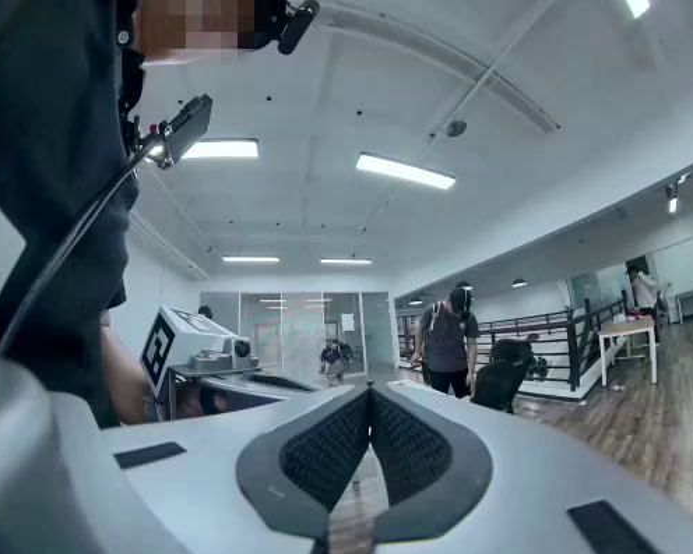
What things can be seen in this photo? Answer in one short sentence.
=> There are several people, a black office chair, a table, a dark railing, glass panels, ceiling lights, and a gripper with black fingers.
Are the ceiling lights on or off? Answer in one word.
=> On
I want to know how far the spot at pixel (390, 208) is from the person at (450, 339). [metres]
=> 3.30 m.
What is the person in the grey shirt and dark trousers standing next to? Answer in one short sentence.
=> The person is standing next to a black office chair.
